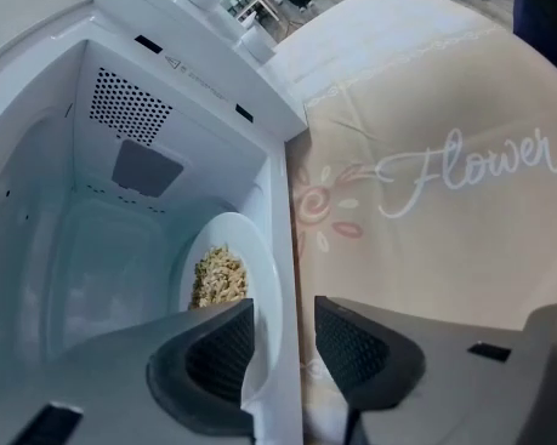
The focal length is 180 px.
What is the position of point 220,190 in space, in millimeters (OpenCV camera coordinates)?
(-72, -38, 217)

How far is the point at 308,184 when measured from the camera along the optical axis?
0.195 meters

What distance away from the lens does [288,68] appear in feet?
0.986

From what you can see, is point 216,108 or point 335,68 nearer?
point 216,108

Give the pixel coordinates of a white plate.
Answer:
(256, 269)

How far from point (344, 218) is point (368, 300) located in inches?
2.84

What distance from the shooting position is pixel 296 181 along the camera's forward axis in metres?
0.208

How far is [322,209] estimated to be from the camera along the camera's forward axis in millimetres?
178

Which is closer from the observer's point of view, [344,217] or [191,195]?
[344,217]

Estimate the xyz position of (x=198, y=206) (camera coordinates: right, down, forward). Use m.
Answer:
(-0.115, -0.022, 0.251)

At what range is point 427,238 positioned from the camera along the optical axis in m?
0.112

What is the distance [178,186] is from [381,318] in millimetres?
240

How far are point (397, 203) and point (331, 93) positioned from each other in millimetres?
176

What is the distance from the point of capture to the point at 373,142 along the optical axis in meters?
0.157

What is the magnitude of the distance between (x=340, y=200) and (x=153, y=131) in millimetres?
182

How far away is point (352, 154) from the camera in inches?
6.66

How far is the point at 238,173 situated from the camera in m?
0.189

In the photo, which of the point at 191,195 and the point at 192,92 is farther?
the point at 191,195
